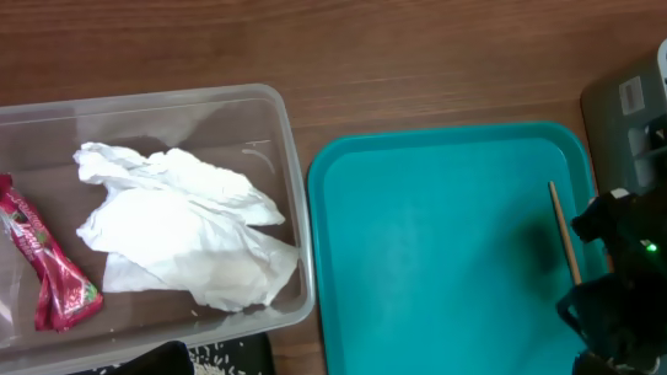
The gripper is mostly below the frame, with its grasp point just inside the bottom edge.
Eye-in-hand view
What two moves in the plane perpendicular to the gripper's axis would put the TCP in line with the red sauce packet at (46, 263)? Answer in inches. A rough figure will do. The gripper should go 11 inches to the left and 4 inches down.
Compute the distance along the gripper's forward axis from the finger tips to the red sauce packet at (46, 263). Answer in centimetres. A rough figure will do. 21 centimetres from the fingertips.
